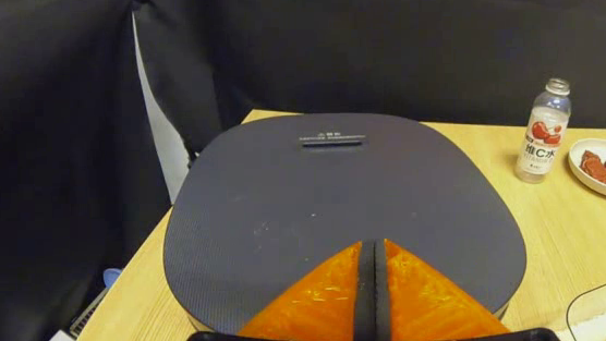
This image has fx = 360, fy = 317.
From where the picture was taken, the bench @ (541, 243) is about 38.9 centimetres away.
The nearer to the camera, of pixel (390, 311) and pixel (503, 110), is pixel (390, 311).
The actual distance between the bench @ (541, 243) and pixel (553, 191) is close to 14.0 centimetres.
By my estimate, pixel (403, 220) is 20.0 centimetres from the camera.
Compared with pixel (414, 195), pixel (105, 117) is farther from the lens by 56.8 centimetres.
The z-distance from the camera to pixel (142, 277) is 40.3 centimetres.
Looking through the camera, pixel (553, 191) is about 46.8 centimetres away.
